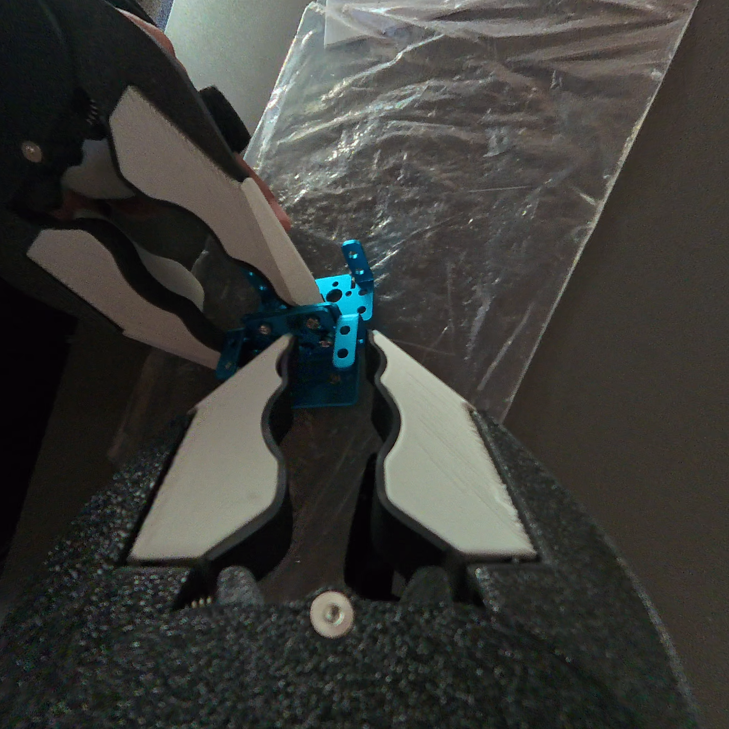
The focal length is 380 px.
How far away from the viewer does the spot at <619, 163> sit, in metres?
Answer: Close to 0.164 metres.
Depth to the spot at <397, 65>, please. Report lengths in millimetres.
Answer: Roughly 197 millimetres from the viewpoint.
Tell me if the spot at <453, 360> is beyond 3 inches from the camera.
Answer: yes
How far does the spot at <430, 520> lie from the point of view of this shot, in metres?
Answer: Its depth is about 0.069 metres.
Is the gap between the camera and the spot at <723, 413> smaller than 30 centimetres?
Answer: yes
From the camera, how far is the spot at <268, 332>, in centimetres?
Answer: I'd say 15.2 centimetres.
